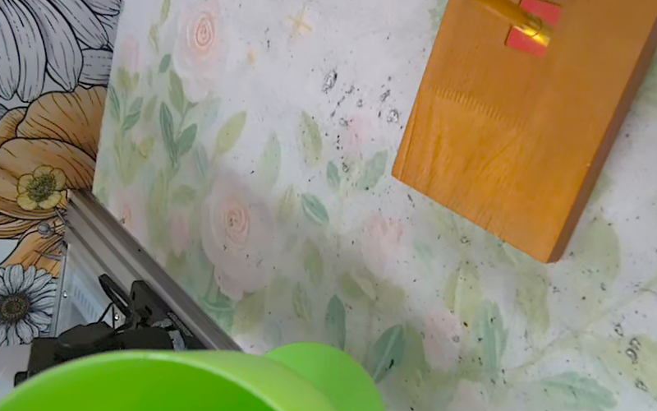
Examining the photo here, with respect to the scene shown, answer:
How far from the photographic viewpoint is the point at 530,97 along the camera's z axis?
0.300m

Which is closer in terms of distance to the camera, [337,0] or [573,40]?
[573,40]

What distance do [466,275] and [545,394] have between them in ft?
0.269

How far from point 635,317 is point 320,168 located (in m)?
0.250

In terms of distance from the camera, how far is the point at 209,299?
0.555 metres

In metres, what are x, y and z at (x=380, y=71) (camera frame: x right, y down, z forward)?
(0.039, -0.088, 0.403)

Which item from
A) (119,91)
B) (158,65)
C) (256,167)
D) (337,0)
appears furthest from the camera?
(119,91)

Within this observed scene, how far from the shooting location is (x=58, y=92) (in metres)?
0.731

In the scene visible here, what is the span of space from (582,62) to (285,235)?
27.2cm

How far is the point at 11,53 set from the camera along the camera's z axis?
68.3 centimetres

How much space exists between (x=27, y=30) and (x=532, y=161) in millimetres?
624

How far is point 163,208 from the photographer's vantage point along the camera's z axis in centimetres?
61.4

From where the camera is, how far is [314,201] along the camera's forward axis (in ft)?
1.474

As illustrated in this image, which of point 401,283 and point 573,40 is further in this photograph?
point 401,283

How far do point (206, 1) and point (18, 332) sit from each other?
54.4cm

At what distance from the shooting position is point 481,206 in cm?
32.0

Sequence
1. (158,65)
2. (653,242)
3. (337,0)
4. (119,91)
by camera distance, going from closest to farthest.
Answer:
(653,242) < (337,0) < (158,65) < (119,91)

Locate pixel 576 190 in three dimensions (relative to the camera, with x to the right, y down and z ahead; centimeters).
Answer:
(13.1, -0.6, 28.1)

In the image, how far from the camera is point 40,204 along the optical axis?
0.766 m

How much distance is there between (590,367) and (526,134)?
0.415ft

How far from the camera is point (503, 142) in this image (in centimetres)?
31.0

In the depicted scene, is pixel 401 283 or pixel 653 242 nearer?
pixel 653 242

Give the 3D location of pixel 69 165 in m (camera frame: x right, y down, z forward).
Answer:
(-0.343, -0.046, 0.773)
